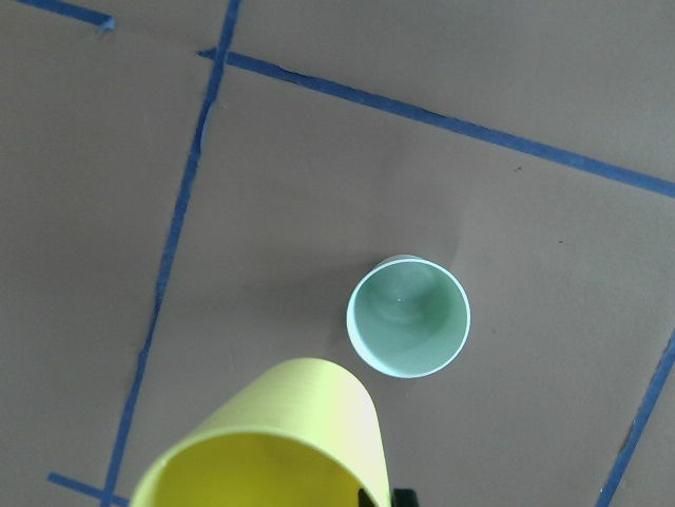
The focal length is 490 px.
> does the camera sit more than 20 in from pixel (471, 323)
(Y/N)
N.
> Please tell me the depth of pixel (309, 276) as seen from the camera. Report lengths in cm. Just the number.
39.0
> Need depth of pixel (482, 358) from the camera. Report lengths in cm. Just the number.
38.7
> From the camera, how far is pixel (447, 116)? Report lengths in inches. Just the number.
14.3
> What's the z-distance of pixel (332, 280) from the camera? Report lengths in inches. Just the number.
15.3
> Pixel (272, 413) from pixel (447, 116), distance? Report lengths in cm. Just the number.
28.9
